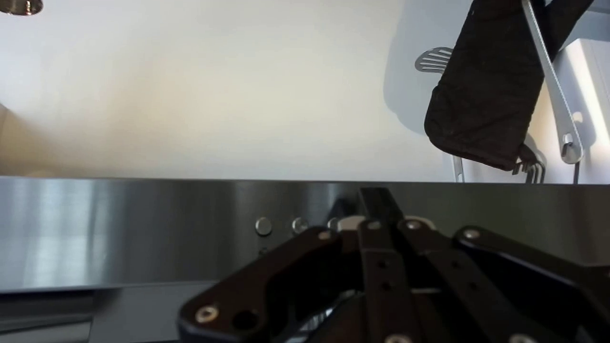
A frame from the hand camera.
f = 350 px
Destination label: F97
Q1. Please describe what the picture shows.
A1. The picture shows a black mechanical gripper in front of a metallic panel with round buttons, with a pale wall behind it where a dark oven mitt and kitchen utensils hang.

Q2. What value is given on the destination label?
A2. The destination label gives the value F97.

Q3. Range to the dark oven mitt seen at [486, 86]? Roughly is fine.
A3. 52cm

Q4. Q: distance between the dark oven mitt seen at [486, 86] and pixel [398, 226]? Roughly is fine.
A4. 48cm

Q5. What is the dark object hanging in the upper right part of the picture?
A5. It is a dark oven mitt.

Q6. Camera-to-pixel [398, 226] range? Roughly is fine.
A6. 13cm

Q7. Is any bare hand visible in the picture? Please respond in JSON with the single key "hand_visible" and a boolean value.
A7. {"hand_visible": false}

